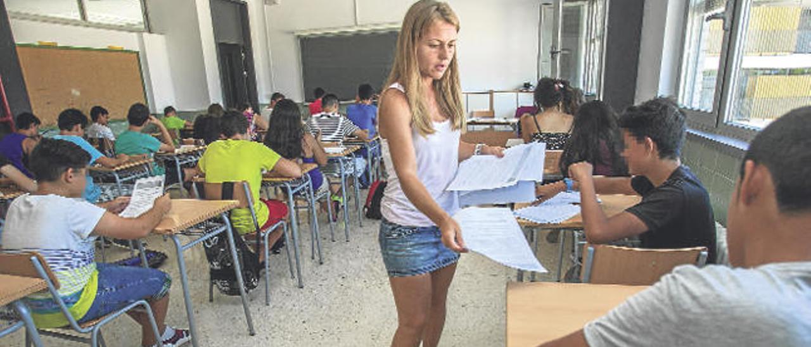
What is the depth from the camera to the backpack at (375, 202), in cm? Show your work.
Opposite edges: (377, 180), (371, 219)
Physical size across the view: about 37.2 cm
Size in pixels = sqrt((377 - 371)^2 + (219 - 180)^2) = 39 px
Focal length: about 430 px
Depth = focal length * physical size / size in pixels = 430 * 37.2 / 39 = 410.2 cm
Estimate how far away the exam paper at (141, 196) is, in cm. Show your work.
Opposite edges: (118, 214), (164, 176)
Physical size across the view: about 28.6 cm
Size in pixels = sqrt((164 - 118)^2 + (214 - 176)^2) = 60 px
Depth = focal length * physical size / size in pixels = 430 * 28.6 / 60 = 205.0 cm
